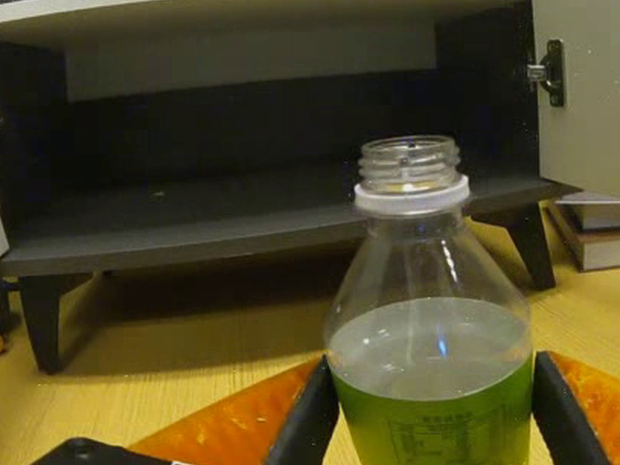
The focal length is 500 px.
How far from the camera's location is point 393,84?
0.610m

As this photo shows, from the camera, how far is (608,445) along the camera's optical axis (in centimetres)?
8.6

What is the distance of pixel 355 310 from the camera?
0.426 feet

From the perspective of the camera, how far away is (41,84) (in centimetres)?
46.1

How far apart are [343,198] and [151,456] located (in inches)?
14.03

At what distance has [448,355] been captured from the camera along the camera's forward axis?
4.55 inches

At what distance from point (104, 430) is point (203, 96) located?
0.431 m

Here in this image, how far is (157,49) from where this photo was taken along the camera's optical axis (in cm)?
53.9

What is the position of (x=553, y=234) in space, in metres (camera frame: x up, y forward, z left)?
(-0.009, 0.528, -0.281)

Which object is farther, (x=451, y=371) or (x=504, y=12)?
(x=504, y=12)

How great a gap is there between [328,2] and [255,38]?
217mm

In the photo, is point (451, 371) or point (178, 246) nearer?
point (451, 371)

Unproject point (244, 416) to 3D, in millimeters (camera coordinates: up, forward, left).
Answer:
(-56, 125, 21)

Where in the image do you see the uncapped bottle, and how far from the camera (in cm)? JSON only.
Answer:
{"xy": [430, 355], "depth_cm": 11.7}

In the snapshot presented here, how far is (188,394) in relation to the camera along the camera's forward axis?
378mm

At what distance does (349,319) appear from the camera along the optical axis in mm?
131

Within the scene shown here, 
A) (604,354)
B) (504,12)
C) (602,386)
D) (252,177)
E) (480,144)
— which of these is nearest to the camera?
(602,386)

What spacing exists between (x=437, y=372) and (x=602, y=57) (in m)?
0.295
